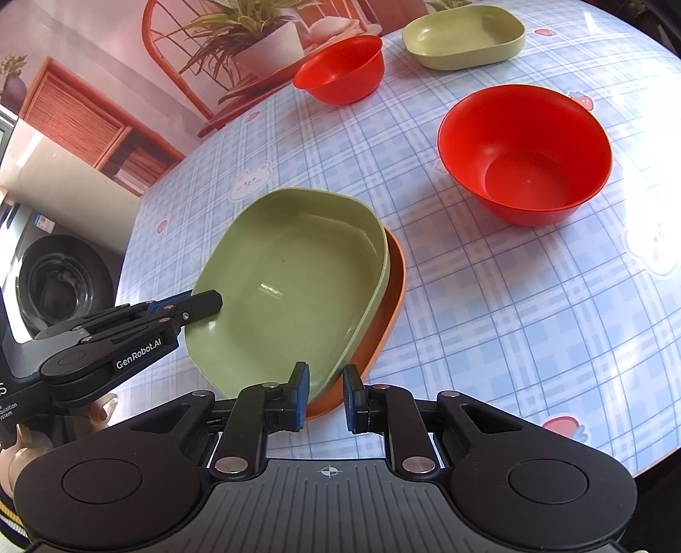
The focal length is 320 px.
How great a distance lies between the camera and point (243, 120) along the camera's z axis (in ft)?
1.486

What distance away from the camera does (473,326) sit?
180mm

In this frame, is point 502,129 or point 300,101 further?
point 300,101

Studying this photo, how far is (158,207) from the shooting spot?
0.487 m

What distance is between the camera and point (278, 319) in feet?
0.667

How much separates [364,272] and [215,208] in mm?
270

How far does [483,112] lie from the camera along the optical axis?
181mm

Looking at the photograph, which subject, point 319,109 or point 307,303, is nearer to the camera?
point 307,303

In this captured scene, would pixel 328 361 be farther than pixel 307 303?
No

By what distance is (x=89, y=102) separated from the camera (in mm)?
445

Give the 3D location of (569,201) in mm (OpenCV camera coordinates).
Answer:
(166, -65, 163)

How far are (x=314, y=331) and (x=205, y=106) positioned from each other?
636 mm

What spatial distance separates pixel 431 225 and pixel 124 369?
21.9 cm

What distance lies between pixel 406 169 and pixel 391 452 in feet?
0.785

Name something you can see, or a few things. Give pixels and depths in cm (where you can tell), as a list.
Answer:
- orange plate (394, 290)
- large green plate (289, 272): 21.0 cm
- red bowl (523, 152): 18.9 cm

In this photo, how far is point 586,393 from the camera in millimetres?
129

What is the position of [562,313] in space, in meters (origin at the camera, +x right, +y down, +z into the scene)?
(0.140, 0.010, 0.152)

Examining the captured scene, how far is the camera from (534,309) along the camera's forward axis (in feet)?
0.532
